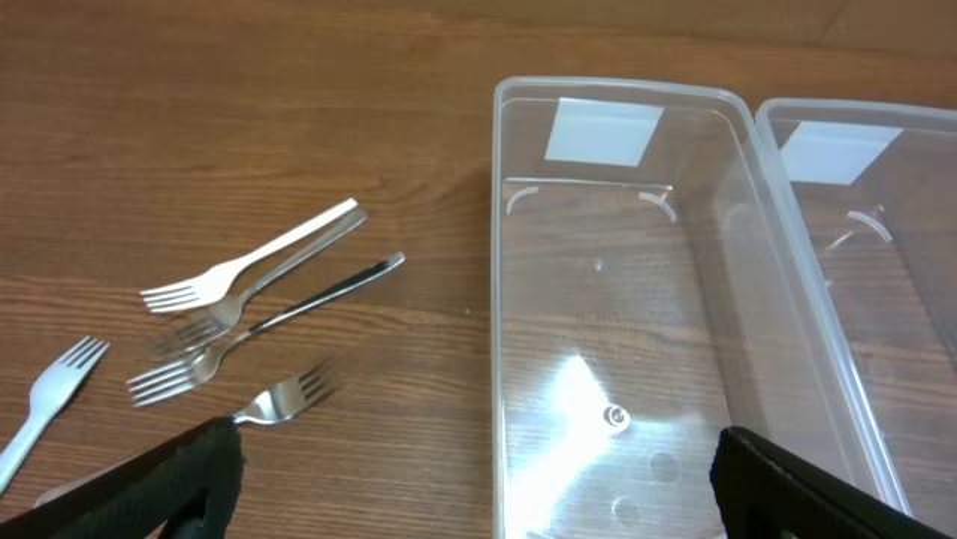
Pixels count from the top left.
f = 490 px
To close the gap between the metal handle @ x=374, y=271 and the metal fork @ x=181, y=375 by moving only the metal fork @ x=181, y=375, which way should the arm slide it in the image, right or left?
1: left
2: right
2

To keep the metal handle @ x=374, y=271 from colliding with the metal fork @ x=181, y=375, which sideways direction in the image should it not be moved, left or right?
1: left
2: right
1

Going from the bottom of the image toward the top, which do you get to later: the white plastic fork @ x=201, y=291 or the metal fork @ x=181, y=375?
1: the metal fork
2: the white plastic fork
2

